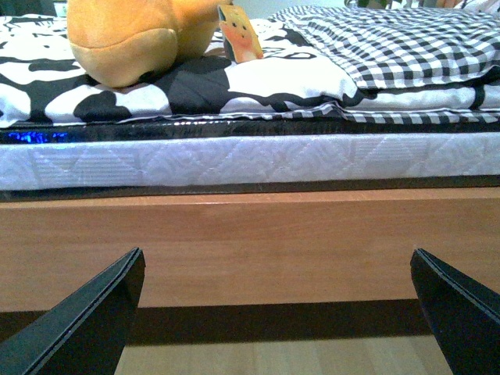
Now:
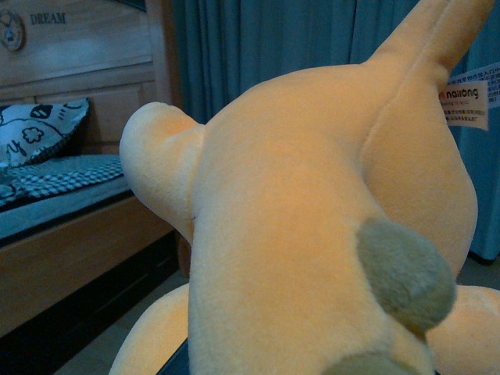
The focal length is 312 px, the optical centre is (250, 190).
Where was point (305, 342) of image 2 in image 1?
moved
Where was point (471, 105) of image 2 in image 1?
out of view
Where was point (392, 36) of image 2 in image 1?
out of view
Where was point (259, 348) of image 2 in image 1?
moved
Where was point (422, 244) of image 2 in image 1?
moved
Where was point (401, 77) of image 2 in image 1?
out of view
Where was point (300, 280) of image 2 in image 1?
moved
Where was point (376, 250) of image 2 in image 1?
moved
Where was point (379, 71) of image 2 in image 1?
out of view
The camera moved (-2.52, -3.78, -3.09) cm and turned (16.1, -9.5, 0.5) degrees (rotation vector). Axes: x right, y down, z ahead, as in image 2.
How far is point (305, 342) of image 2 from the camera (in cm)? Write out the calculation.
In image 1: it moved, so can't triangulate
Depth by eye ~ 5.5 cm
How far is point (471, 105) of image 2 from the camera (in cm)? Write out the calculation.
In image 1: out of view, so can't triangulate
Depth by eye ~ 13.8 cm
